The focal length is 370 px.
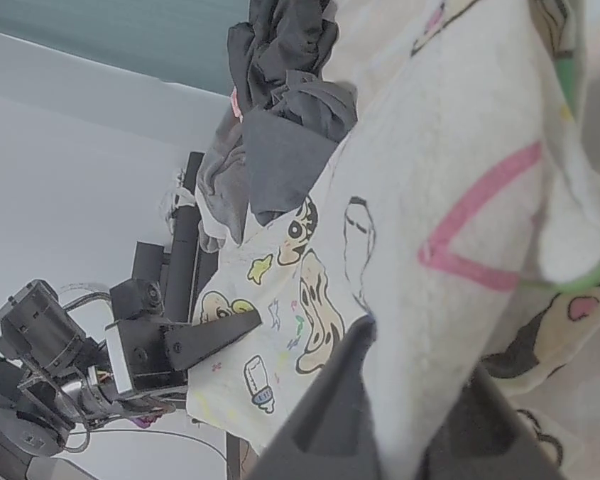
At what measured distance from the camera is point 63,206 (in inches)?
90.13

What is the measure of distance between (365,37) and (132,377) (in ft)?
1.107

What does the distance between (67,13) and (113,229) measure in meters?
1.339

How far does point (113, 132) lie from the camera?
2289 millimetres

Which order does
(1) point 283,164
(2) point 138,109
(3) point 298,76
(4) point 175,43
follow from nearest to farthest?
(1) point 283,164 < (3) point 298,76 < (4) point 175,43 < (2) point 138,109

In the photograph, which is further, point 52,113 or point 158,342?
point 52,113

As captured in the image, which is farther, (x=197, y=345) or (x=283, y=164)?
(x=283, y=164)

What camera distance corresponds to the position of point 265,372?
227 mm

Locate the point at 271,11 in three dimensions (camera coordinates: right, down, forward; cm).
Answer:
(-5.5, -32.0, 46.9)

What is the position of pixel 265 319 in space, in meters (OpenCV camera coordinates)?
(-0.022, 0.051, 0.249)

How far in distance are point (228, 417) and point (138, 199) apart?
8.089 ft

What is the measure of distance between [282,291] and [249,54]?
1.291 ft

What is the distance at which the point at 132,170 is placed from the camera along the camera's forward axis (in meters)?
2.412

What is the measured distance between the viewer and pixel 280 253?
23.5 centimetres

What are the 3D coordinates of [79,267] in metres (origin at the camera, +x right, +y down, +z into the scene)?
(-1.413, 0.238, 2.339)

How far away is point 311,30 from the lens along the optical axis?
408 mm

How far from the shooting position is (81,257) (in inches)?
92.18

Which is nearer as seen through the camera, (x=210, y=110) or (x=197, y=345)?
(x=197, y=345)

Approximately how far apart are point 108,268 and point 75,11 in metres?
1.548

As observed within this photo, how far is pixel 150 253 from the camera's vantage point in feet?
7.585

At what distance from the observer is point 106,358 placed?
11.31 inches

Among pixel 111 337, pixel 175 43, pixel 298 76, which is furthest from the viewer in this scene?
pixel 175 43

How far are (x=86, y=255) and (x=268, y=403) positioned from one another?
8.275ft
